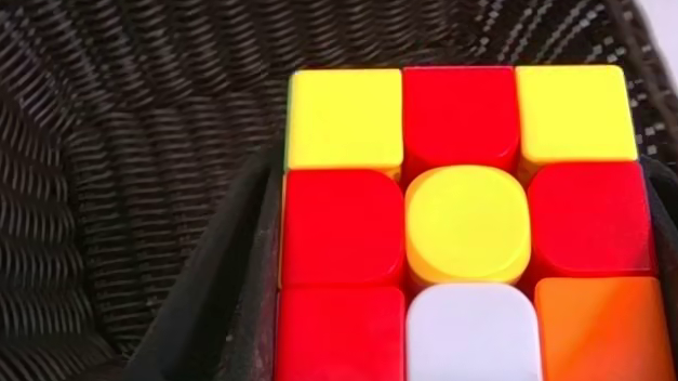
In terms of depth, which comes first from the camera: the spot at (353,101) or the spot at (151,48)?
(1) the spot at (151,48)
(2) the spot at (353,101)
2
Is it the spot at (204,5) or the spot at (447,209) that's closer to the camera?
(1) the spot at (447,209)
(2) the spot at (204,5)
1
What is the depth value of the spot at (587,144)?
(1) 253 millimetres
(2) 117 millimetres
2
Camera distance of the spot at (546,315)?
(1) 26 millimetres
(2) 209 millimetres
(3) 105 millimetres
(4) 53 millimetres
3
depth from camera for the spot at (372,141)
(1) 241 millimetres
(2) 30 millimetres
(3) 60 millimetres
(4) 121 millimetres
4
